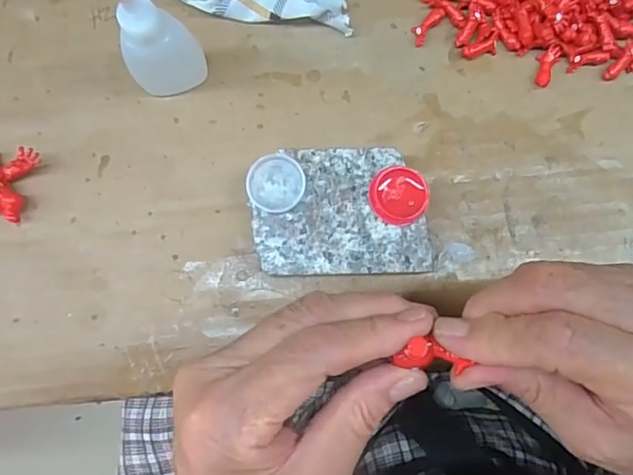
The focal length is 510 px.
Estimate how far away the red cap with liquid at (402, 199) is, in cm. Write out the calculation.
Edges: (367, 195), (429, 195)
Actual size ≈ 2.9 cm
Size in the image = 429 − 367 = 62 px
Distance from the camera = focal length × actual size ÷ size in the image = 510 × 2.9 ÷ 62 = 23.9 cm
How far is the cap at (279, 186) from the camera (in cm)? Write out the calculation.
Edges: (277, 152), (277, 213)
Actual size ≈ 2.9 cm
Size in the image = 213 − 152 = 61 px
Distance from the camera = focal length × actual size ÷ size in the image = 510 × 2.9 ÷ 61 = 24.2 cm
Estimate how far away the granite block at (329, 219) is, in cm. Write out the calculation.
Edges: (251, 218), (426, 218)
Actual size ≈ 8.6 cm
Size in the image = 426 − 251 = 175 px
Distance from the camera = focal length × actual size ÷ size in the image = 510 × 8.6 ÷ 175 = 25.1 cm
